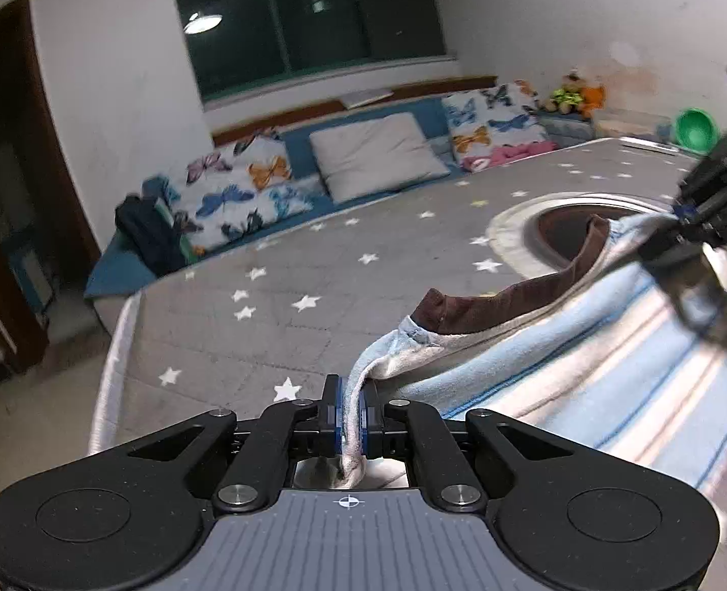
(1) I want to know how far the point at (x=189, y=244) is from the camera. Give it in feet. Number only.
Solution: 4.6
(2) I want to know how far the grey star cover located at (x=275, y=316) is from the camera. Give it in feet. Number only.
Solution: 1.2
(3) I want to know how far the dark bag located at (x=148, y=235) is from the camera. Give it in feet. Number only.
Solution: 3.6
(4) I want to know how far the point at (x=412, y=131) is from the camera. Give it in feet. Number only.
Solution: 6.1
